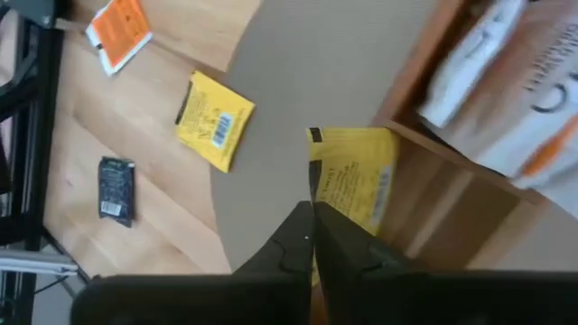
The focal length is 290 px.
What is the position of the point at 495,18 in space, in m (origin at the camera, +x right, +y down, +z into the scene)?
(0.083, -0.058, 0.114)

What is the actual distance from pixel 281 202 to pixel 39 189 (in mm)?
409

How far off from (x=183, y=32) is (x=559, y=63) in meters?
0.264

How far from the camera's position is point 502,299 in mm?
35

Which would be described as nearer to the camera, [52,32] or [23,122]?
[52,32]

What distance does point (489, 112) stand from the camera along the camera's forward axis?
0.375 feet

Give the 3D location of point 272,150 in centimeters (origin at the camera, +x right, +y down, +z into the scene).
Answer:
(-1.1, -1.1, 23.2)

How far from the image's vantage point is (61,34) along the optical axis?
358 millimetres

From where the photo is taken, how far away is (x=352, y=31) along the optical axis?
192 millimetres

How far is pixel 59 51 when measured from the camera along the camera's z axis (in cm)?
36.6

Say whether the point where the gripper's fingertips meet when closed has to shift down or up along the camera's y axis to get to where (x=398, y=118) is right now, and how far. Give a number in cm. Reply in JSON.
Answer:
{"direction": "up", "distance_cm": 4.0}

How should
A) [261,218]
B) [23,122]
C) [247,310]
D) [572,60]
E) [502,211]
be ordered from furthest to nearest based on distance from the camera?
1. [23,122]
2. [261,218]
3. [502,211]
4. [572,60]
5. [247,310]

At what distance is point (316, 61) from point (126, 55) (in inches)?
8.53

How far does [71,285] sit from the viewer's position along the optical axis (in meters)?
0.427

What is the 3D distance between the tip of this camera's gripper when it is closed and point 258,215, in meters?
0.143

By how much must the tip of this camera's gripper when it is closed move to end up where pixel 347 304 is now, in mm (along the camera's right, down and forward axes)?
(4, 14, -42)

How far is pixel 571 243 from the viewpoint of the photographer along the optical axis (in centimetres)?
15.0

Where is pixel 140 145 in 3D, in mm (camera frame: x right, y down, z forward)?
(-157, -20, 314)

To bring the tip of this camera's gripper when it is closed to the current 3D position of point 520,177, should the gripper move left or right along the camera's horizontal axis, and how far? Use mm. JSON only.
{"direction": "right", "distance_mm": 73}

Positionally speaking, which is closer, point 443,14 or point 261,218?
point 443,14

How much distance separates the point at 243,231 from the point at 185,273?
0.318 feet

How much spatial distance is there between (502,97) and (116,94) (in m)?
0.349

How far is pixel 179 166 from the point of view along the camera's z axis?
288 millimetres

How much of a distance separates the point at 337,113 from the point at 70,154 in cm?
37.4

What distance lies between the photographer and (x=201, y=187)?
276mm

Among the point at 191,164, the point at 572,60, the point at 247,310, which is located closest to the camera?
the point at 247,310

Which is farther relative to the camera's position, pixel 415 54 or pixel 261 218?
pixel 261 218
